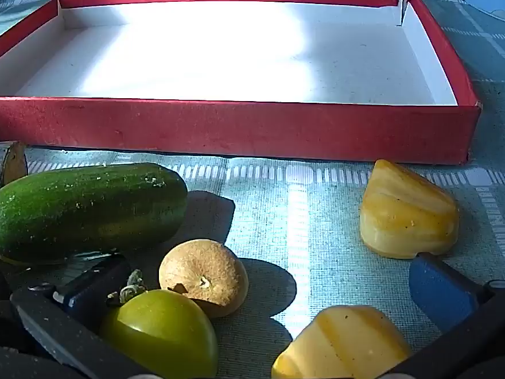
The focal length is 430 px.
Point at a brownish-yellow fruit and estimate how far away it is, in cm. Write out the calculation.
Pixel: (204, 270)
Edges: (168, 252), (245, 298)
Span in the image = sqrt((245 - 168)**2 + (298 - 252)**2) = 90 px
True span ~ 2.9 cm
Depth = focal length * true span / span in the image = 430 * 2.9 / 90 = 13.9 cm
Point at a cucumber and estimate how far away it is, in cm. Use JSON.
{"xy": [53, 216], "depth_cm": 13.2}
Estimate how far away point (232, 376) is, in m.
0.124
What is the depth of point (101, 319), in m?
0.098
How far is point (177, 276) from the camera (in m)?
0.128
